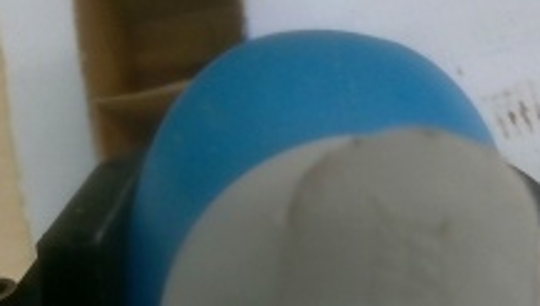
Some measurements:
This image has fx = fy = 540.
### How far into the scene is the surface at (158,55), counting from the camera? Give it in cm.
Approx. 48.0 centimeters

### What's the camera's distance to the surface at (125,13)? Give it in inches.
Approx. 17.7 inches

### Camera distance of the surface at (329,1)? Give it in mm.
Approx. 486 millimeters

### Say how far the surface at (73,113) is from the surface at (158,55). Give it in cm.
Approx. 9.4 centimeters

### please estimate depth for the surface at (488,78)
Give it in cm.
Approx. 48.1 centimeters

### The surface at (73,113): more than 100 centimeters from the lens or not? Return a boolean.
False

